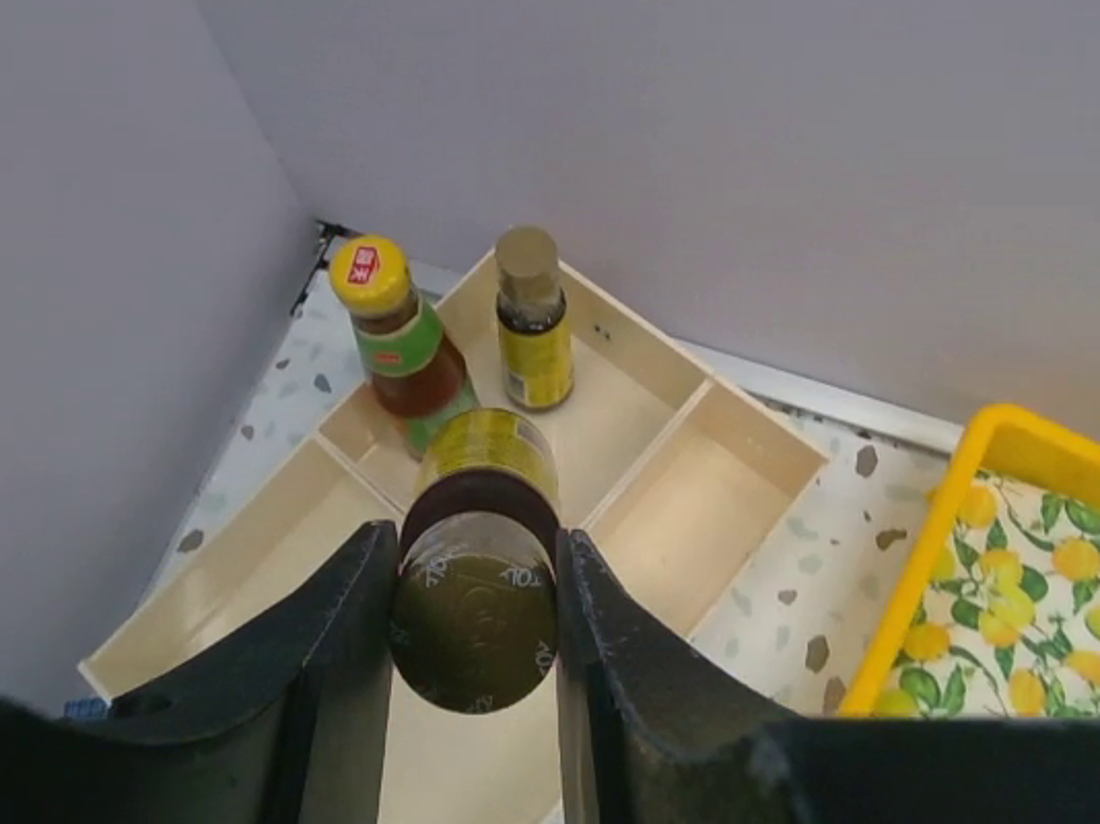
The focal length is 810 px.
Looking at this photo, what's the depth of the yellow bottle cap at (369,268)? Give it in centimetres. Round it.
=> That's 33 cm.
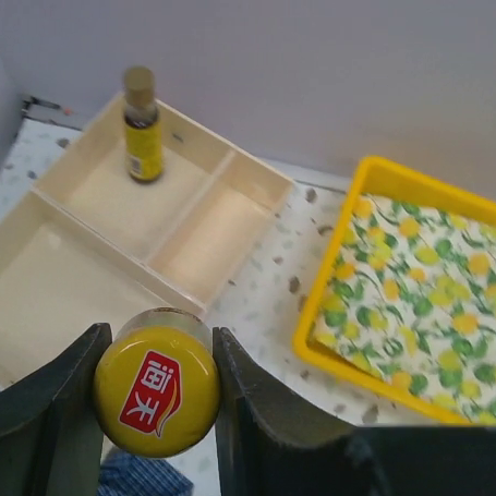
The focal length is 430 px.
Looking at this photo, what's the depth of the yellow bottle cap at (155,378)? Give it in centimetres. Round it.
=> That's 10 cm.
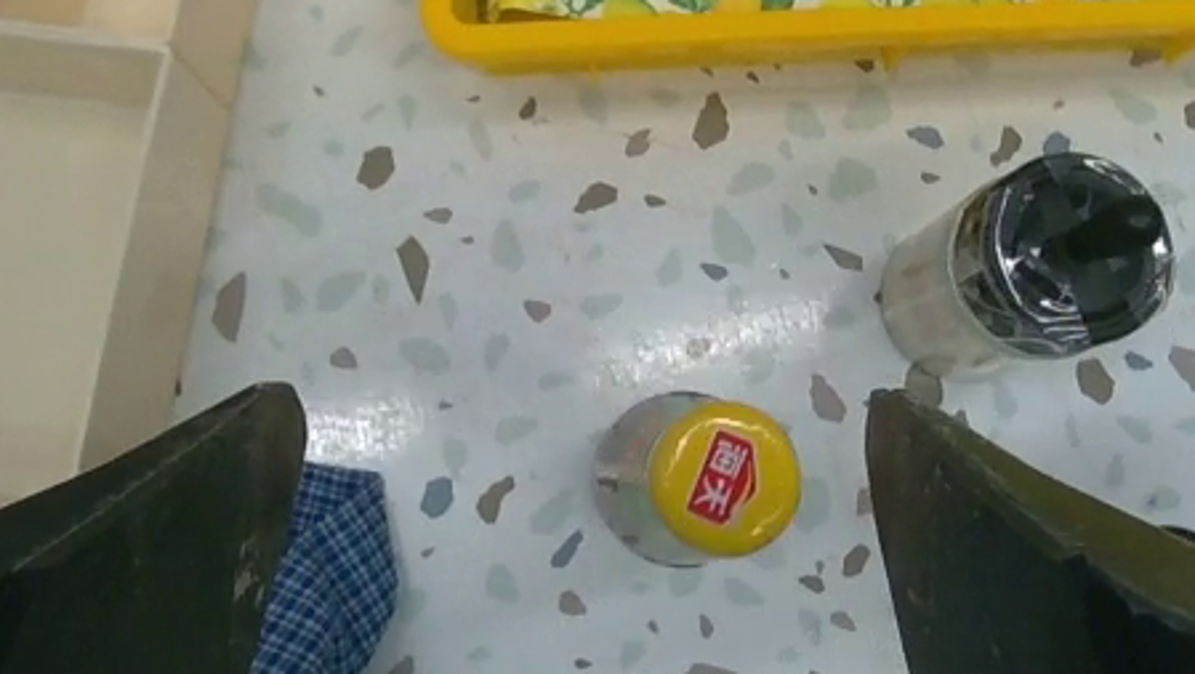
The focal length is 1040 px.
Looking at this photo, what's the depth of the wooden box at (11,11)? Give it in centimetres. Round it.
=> That's 38 cm.
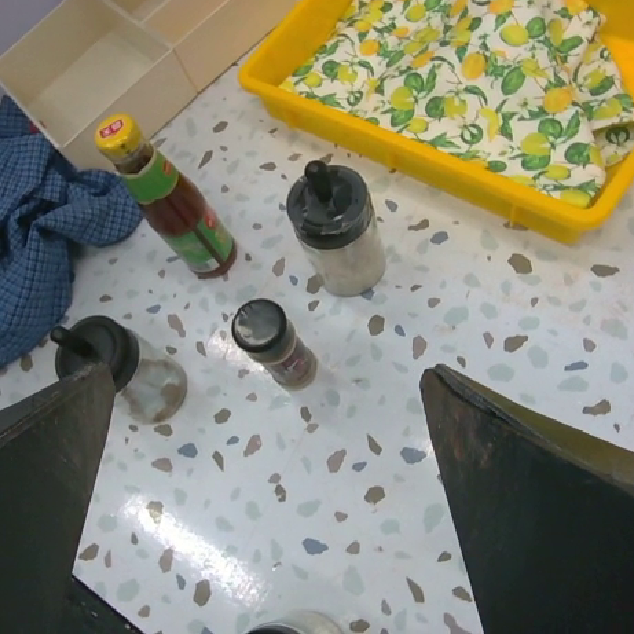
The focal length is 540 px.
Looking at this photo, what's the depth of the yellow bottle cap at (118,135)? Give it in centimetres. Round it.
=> That's 38 cm.
